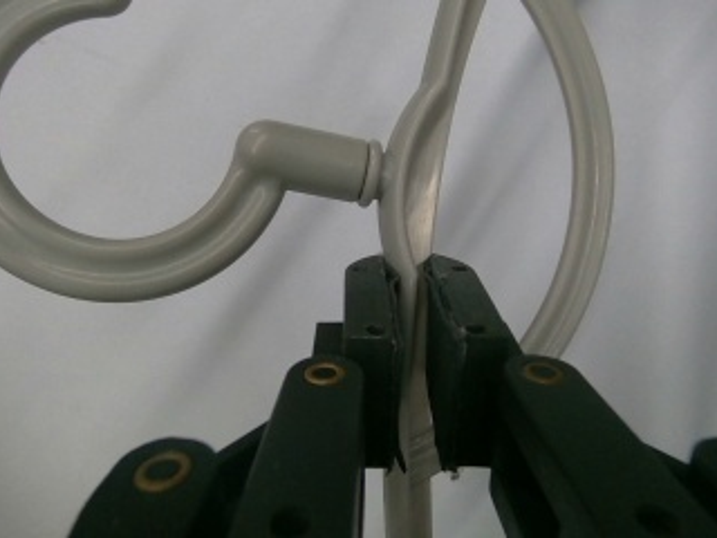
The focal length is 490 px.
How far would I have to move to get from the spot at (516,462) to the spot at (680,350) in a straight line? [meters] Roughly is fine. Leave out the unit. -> 0.12
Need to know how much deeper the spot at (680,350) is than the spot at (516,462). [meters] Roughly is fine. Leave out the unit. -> 0.09
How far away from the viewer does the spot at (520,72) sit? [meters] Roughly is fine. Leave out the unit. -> 0.19
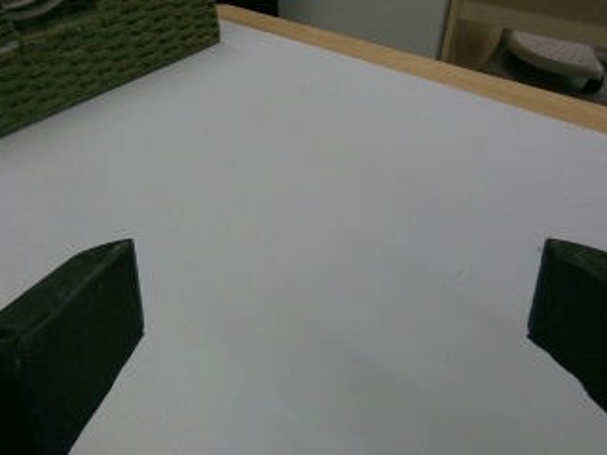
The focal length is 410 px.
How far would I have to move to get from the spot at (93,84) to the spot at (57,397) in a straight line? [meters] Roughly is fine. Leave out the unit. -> 0.44
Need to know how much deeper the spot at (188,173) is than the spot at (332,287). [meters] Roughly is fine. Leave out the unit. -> 0.08
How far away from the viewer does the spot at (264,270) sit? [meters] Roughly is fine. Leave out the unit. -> 0.26
